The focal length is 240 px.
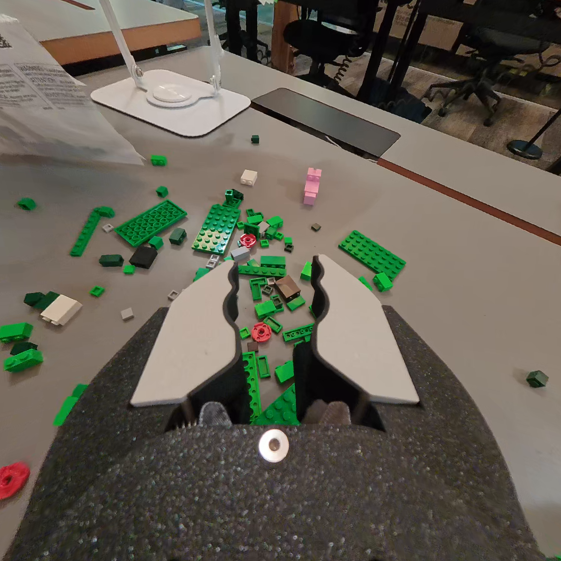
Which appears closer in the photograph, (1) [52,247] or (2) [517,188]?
(1) [52,247]

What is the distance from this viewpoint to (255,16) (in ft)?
5.853

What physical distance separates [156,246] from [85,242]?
6.7 centimetres

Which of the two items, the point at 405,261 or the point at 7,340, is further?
the point at 405,261

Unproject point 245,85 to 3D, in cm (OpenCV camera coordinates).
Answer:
(-6.9, -37.7, 46.6)

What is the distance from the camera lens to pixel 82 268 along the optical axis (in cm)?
21.8

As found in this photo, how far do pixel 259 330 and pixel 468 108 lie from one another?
3249 millimetres

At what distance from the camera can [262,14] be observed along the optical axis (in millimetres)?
3100

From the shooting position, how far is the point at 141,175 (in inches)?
11.63

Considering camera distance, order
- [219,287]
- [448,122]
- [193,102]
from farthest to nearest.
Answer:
[448,122] > [193,102] > [219,287]

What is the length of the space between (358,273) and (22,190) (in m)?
0.375

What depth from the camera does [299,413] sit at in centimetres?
16.6

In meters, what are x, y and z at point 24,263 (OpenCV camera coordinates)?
(-0.230, -0.015, 0.216)

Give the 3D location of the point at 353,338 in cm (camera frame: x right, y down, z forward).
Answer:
(2.4, 1.9, 7.9)

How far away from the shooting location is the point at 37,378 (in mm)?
167

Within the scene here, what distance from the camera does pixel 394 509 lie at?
42 mm

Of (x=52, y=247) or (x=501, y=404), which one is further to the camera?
(x=52, y=247)

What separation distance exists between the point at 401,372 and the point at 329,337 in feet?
0.073

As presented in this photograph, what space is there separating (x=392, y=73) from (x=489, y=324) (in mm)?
2802

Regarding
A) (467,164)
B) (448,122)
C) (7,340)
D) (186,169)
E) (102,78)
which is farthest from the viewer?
(448,122)

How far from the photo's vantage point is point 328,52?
1710 mm

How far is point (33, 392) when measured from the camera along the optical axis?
162mm
